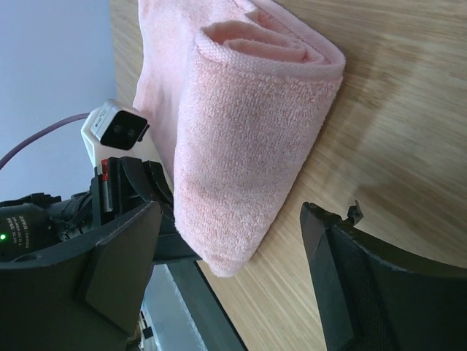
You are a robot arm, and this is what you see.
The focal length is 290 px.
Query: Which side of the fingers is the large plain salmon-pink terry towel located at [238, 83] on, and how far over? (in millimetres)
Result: 5 millimeters right
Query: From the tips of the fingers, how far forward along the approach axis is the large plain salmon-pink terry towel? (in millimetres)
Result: approximately 27 millimeters
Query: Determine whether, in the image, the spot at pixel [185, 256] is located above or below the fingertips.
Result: below
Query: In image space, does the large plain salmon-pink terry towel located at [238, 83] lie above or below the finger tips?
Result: above
